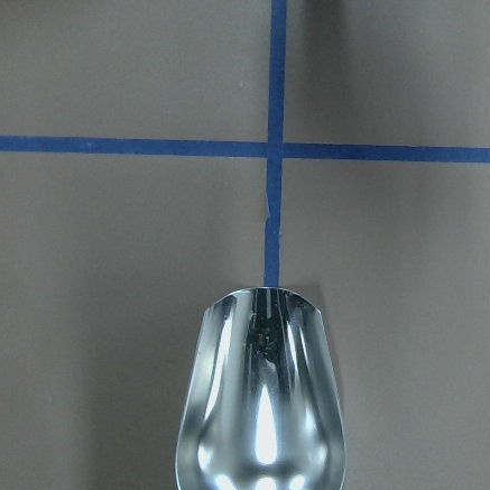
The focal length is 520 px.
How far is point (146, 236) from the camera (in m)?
0.330
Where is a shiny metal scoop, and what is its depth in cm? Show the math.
Position in the image: (260, 443)
Edges: (184, 413), (340, 413)
Size in the image = 340 - 184 = 156 px
Physical size ≈ 9.2 cm
Depth = focal length · physical size / size in the image = 520 · 9.2 / 156 = 30.7 cm
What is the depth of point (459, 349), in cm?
33.5
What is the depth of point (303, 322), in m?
0.320
